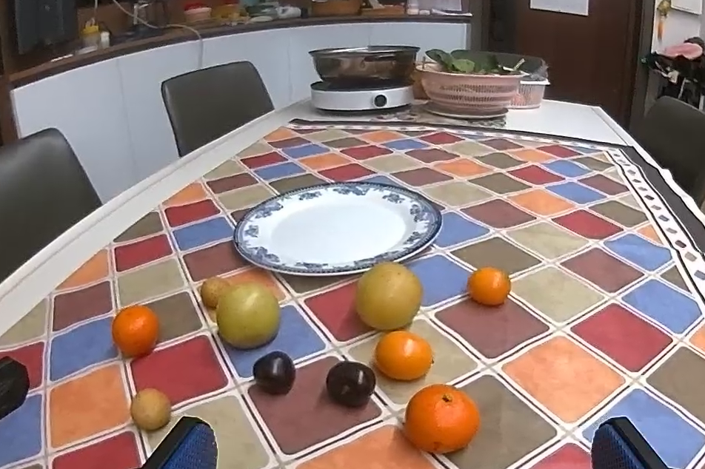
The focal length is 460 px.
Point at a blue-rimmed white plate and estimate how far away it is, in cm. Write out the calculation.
Position in the image: (338, 227)
Endpoints: (234, 237), (441, 221)
Apparent span = sqrt((441 - 234)^2 + (237 - 221)^2) = 208 px
Actual span ≈ 21.6 cm
Depth = focal length * actual span / apparent span = 460 * 21.6 / 208 = 47.8 cm
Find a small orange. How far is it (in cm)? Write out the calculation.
Position in the image: (403, 354)
Endpoints: (378, 344), (429, 369)
Apparent span = sqrt((429 - 378)^2 + (369 - 344)^2) = 57 px
Actual span ≈ 3.7 cm
Depth = focal length * actual span / apparent span = 460 * 3.7 / 57 = 29.9 cm
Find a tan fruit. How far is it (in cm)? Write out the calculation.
Position in the image: (387, 291)
Endpoints: (356, 292), (420, 302)
Apparent span = sqrt((420 - 356)^2 + (302 - 292)^2) = 65 px
Actual span ≈ 4.6 cm
Depth = focal length * actual span / apparent span = 460 * 4.6 / 65 = 32.6 cm
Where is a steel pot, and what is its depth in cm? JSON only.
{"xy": [370, 63], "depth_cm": 90.1}
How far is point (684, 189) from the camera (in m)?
0.698
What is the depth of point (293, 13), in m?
2.038
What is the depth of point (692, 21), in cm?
175.8
